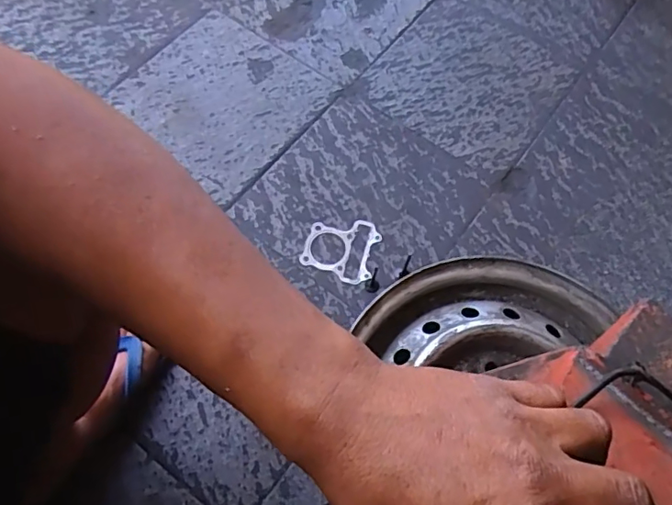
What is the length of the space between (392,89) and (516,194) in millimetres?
266

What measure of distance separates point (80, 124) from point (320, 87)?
0.69 metres

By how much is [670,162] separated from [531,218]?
256 mm

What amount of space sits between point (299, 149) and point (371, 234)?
0.18m

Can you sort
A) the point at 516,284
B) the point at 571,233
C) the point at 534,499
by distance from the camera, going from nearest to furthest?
the point at 534,499
the point at 516,284
the point at 571,233

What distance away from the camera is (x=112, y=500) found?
24.01 inches

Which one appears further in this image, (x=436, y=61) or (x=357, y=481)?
(x=436, y=61)

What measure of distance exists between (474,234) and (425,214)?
7.7cm

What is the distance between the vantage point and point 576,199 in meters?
0.80

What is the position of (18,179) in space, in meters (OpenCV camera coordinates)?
(-0.127, -0.029, 0.214)

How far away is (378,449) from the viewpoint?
0.686 ft

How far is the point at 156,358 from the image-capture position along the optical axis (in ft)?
2.13

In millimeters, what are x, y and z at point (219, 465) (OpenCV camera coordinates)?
(-139, 255, 637)

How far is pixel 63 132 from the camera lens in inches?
8.70

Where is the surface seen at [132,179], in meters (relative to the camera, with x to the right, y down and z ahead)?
(-0.085, -0.031, 0.223)

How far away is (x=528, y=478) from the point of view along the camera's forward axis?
20.5cm

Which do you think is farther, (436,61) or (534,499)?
(436,61)

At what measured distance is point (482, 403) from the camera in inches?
9.03

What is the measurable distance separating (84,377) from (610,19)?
1.02 meters

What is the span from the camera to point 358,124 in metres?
0.85

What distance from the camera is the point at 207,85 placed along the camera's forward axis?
2.847 feet

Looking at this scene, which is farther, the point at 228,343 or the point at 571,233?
the point at 571,233

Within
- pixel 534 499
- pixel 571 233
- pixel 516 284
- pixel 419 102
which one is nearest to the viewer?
pixel 534 499
